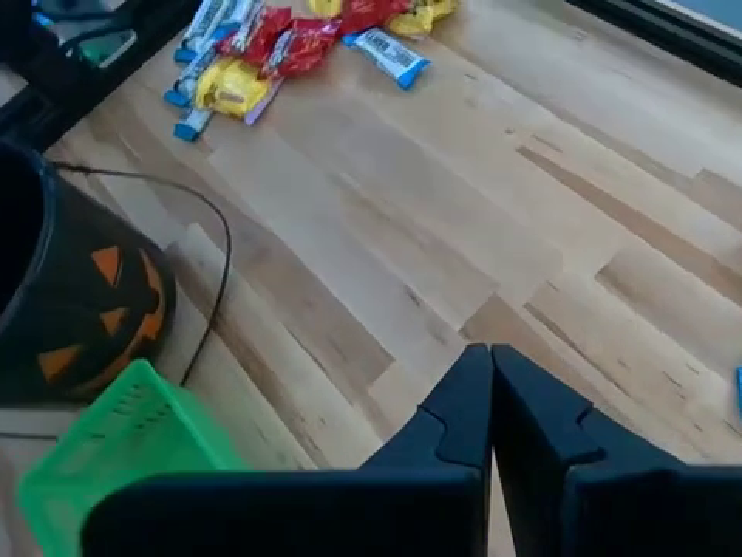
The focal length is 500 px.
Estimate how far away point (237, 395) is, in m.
0.375
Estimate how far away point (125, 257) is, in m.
0.345
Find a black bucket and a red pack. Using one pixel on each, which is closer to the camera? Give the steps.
Black bucket: pixel (59, 279), depth ≈ 29.1 cm
Red pack: pixel (303, 45), depth ≈ 46.2 cm
Depths: 29.1 < 46.2
Answer: black bucket
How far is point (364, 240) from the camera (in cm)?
39.8
